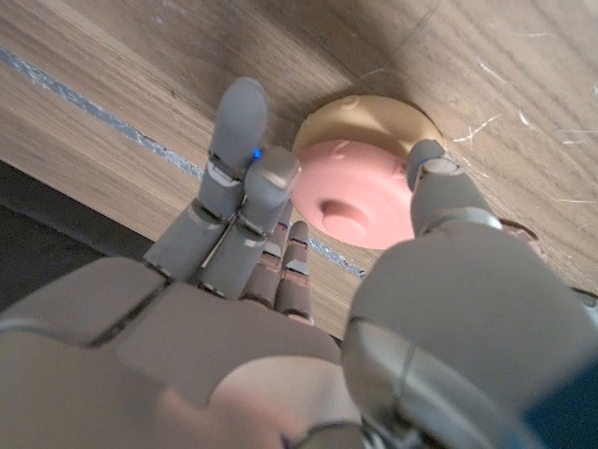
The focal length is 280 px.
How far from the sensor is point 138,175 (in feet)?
0.93

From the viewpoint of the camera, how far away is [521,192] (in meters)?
0.17

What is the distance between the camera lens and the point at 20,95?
0.24 metres

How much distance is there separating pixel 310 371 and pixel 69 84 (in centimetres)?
26.5

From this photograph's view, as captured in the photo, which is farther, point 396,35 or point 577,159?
point 577,159

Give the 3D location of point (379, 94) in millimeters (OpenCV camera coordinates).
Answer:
(40, -60, 145)

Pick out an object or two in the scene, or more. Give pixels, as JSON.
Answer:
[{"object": "wider tan ring", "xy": [365, 122]}, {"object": "rose-pink ring", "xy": [345, 198]}]

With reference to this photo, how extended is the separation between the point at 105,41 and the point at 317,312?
41.3cm

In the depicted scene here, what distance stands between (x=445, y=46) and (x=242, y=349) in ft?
0.44

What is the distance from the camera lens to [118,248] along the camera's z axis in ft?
1.34

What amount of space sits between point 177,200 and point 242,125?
251 mm

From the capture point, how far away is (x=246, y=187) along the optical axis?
0.309 ft

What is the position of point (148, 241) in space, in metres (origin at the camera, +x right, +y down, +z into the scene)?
(-0.244, 0.025, 0.434)

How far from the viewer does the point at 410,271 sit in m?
0.06

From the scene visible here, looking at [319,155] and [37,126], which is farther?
[37,126]

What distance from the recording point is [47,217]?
14.81 inches

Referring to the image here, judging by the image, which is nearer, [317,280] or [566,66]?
[566,66]

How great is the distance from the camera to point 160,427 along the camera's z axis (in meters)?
0.04
